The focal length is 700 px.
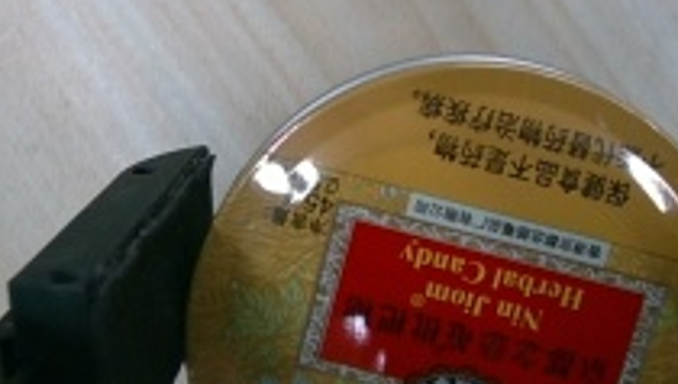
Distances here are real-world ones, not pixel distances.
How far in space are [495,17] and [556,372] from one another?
0.072m

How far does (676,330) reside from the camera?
0.072m

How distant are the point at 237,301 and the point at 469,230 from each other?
2.5 cm

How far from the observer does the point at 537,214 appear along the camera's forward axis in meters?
0.072

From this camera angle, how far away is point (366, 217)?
0.241ft

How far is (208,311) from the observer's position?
77mm

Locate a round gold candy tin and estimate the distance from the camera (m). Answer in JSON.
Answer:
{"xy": [466, 327], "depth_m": 0.074}

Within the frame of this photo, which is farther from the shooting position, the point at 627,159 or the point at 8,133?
the point at 8,133

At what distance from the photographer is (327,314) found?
7.5cm

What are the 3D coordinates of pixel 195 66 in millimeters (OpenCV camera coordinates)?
(-26, -23, 128)

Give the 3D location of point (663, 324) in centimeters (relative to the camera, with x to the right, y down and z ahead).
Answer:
(3.4, 1.4, 7.2)

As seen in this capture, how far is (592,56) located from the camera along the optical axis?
124 millimetres

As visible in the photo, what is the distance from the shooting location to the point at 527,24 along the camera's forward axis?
125 mm

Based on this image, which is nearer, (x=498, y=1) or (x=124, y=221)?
(x=124, y=221)

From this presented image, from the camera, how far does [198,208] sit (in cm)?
9.1

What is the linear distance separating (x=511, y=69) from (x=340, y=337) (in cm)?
3.3

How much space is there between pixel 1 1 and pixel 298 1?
53 millimetres
